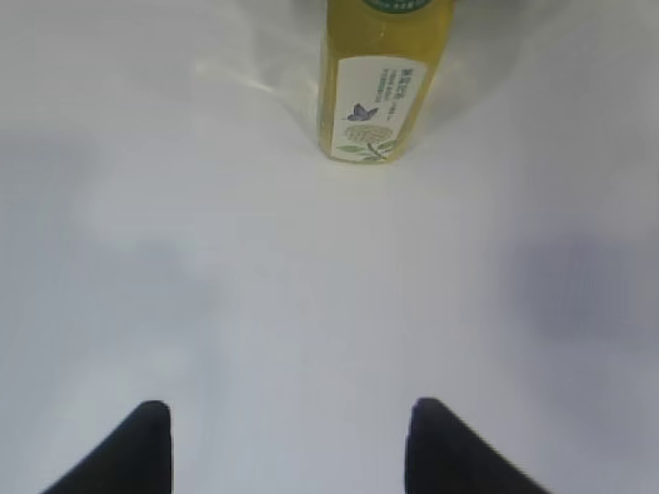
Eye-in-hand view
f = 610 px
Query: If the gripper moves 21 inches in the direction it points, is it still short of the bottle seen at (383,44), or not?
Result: No
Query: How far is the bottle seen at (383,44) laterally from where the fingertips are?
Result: 1.8 inches to the right
